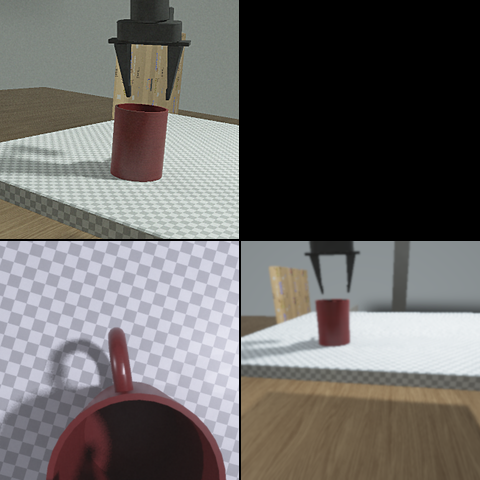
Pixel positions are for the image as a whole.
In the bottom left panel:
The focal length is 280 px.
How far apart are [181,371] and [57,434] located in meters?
0.113

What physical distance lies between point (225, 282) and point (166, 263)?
5.2cm

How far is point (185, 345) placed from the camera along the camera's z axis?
0.754 feet

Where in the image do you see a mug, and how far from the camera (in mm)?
(134, 434), 225 mm

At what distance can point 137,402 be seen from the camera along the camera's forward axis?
225mm

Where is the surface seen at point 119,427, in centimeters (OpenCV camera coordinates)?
(0.0, 5.4, 22.5)

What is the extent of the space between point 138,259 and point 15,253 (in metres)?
0.100

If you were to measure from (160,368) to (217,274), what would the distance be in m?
0.092

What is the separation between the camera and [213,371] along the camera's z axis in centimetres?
22.9

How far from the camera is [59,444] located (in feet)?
0.414

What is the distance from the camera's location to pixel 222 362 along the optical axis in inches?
9.01

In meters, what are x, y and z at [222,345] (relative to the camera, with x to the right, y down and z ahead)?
(0.086, -0.012, 0.229)

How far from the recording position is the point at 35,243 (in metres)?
0.234

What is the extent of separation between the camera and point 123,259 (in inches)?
9.14

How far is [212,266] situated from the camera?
0.757 ft
